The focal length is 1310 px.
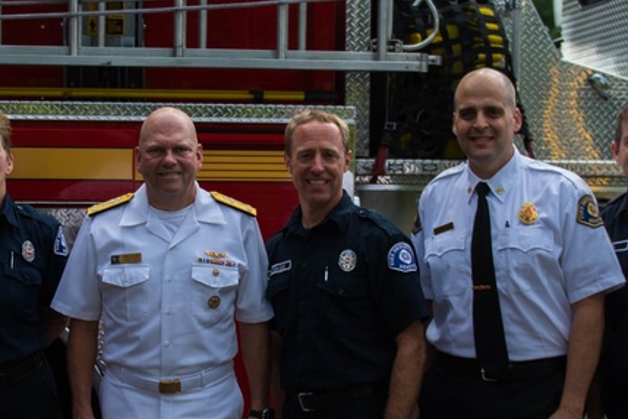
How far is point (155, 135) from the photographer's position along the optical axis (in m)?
3.69

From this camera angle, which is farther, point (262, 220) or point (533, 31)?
point (533, 31)

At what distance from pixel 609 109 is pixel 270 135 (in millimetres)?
1747

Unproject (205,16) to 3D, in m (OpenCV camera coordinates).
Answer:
(-0.36, -0.64, 4.42)

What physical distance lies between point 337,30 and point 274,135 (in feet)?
1.86

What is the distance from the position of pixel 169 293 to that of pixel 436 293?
75 centimetres

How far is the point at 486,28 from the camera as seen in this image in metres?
5.05

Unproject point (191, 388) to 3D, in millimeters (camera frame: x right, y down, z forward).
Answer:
(-353, 514, 3724)

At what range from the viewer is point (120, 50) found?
14.0 ft

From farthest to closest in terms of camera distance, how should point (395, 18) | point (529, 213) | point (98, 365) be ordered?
point (395, 18) > point (98, 365) > point (529, 213)

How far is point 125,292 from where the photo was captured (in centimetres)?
372

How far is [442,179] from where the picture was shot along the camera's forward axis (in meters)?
3.83

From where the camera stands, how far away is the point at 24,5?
14.4ft

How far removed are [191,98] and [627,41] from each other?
2.95 meters

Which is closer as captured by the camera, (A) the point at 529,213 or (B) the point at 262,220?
(A) the point at 529,213

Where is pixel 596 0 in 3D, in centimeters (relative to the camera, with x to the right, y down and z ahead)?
(145, -107, 692)

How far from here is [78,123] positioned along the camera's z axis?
4.31 meters

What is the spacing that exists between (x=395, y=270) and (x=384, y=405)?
15.4 inches

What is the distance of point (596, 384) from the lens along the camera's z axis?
3730mm

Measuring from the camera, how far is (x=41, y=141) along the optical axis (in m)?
4.28

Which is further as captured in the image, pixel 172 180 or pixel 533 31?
pixel 533 31

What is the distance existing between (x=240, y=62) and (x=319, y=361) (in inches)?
46.1

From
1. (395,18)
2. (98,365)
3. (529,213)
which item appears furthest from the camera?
(395,18)
